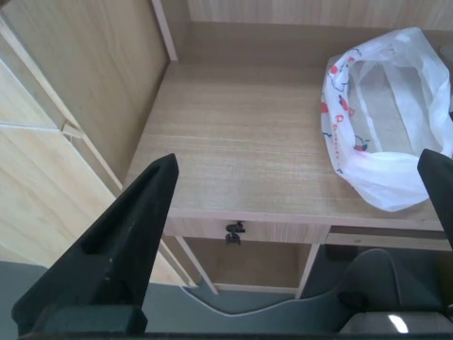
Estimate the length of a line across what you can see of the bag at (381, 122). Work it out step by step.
Actual size ≈ 20.1 cm
Edges: (321, 130), (449, 114)
Apparent size = √((449 - 321)² + (130 - 114)²) = 129 px
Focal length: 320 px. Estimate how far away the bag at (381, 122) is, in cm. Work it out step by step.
Depth = focal length · actual size / apparent size = 320 · 20.1 / 129 = 49.9 cm
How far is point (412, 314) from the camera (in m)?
1.008
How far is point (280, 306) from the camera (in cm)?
103.2
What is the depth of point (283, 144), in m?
0.509
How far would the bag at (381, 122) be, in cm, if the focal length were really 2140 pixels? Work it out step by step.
Depth = focal length · actual size / apparent size = 2140 · 20.1 / 129 = 333.4 cm
